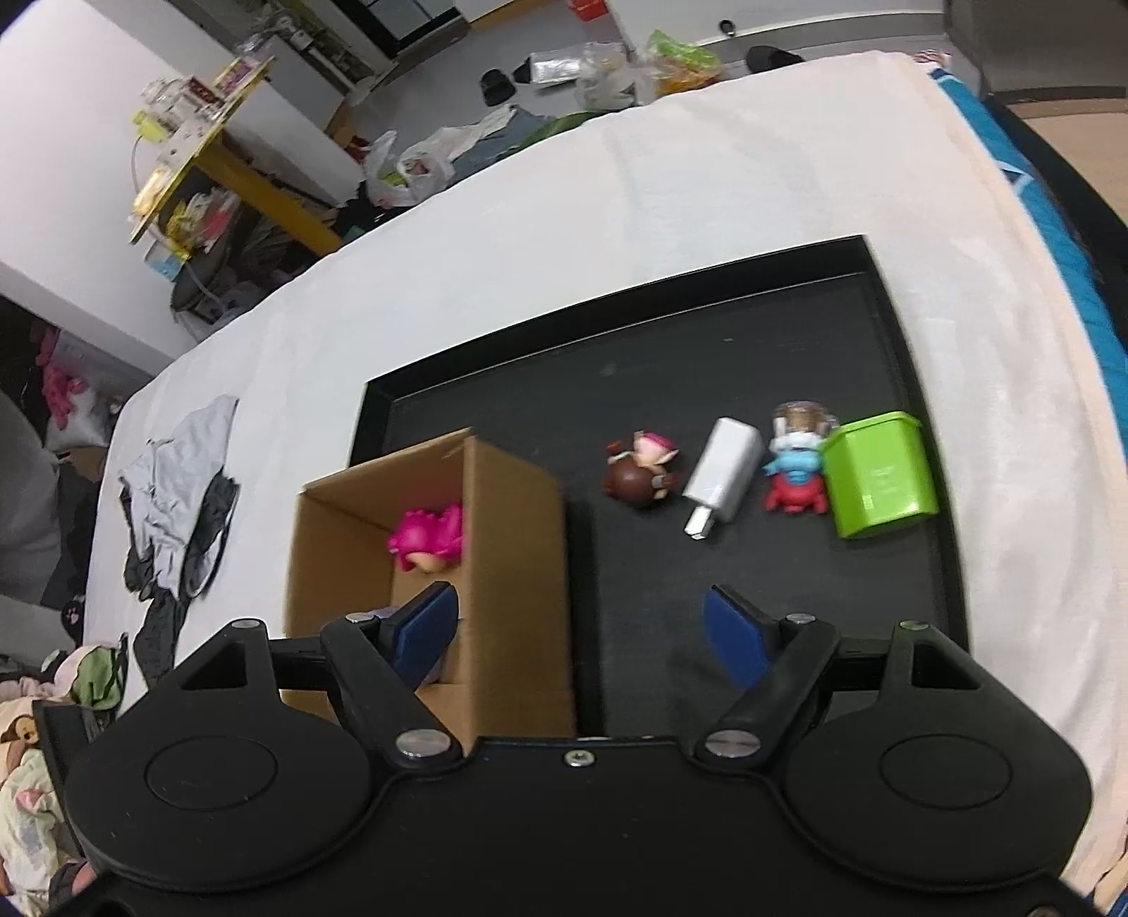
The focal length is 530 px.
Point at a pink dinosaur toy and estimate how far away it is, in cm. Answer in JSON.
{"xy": [428, 539], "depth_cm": 32.4}
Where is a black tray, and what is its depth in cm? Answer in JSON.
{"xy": [738, 338], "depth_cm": 31.4}
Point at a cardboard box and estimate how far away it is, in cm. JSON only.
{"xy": [507, 666], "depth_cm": 22.8}
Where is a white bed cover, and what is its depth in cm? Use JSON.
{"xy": [832, 147], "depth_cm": 31.9}
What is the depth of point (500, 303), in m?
0.43
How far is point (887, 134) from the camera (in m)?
0.30
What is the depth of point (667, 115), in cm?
41.6
